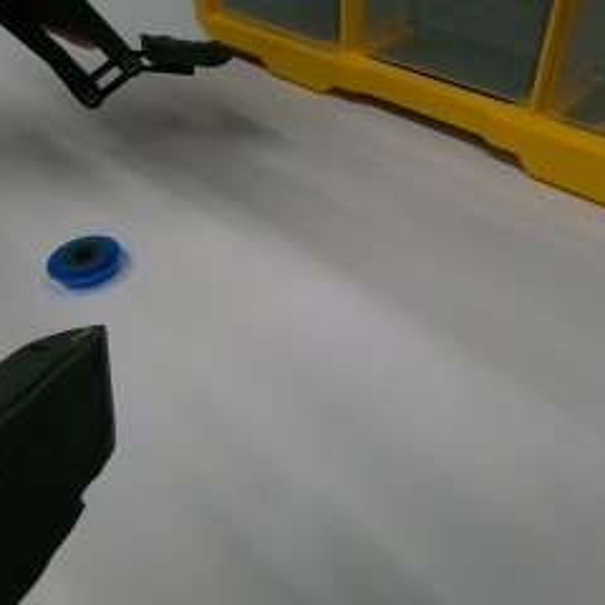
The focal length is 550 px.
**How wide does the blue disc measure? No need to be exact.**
3 centimeters.

